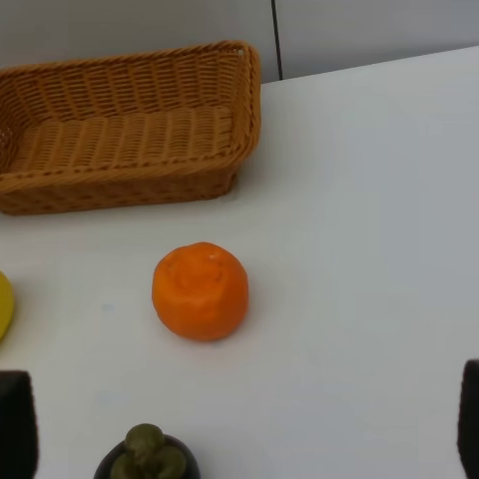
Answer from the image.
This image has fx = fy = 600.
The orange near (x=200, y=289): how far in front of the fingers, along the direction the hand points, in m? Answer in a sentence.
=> The orange near (x=200, y=289) lies ahead of the gripper tips, along the gripper axis, by 0.274m.
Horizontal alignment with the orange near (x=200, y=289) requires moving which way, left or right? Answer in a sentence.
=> With the gripper as reference, the orange near (x=200, y=289) sits to the left.
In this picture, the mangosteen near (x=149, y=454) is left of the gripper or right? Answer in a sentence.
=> Relative to the end effector, the mangosteen near (x=149, y=454) falls on the left.
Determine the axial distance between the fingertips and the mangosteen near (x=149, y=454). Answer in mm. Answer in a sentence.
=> The axial distance from the jaws to the mangosteen near (x=149, y=454) is 167mm.
